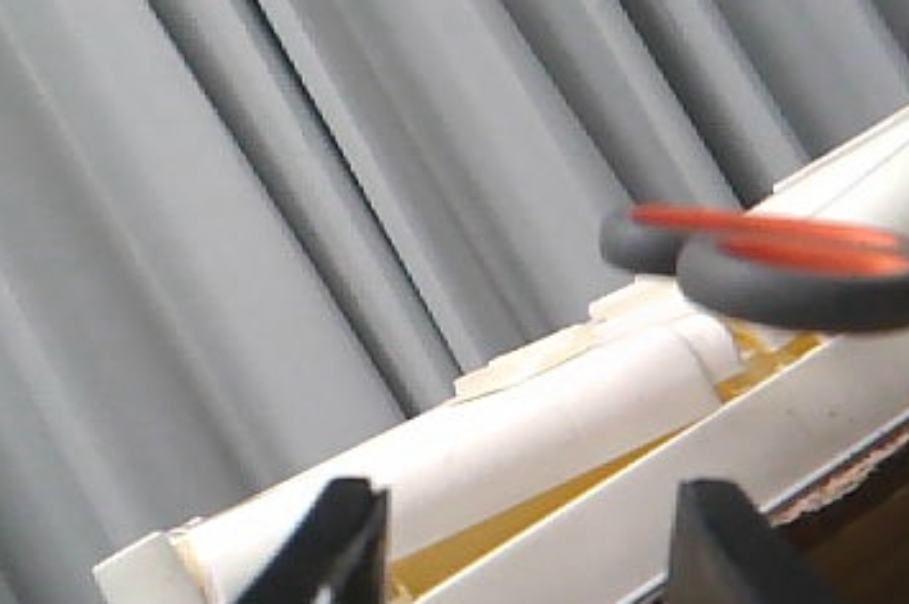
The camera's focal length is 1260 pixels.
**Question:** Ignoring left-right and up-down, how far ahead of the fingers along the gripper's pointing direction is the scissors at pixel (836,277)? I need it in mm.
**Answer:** 112 mm

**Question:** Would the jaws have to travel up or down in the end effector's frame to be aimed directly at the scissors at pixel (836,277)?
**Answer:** down

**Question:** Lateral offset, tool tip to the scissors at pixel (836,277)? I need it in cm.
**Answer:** right by 5.8 cm

